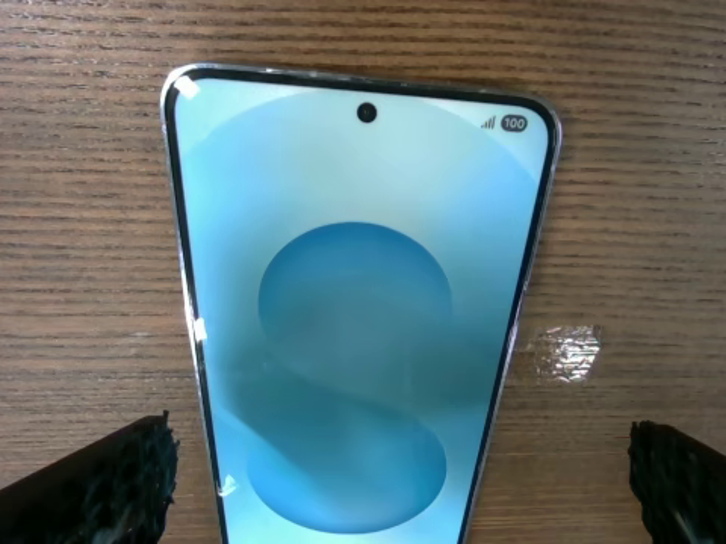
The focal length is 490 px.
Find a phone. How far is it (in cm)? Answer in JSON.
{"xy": [362, 183], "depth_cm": 9.4}
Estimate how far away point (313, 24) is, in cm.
8.9
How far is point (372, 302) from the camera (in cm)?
10.5
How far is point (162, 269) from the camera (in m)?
0.109
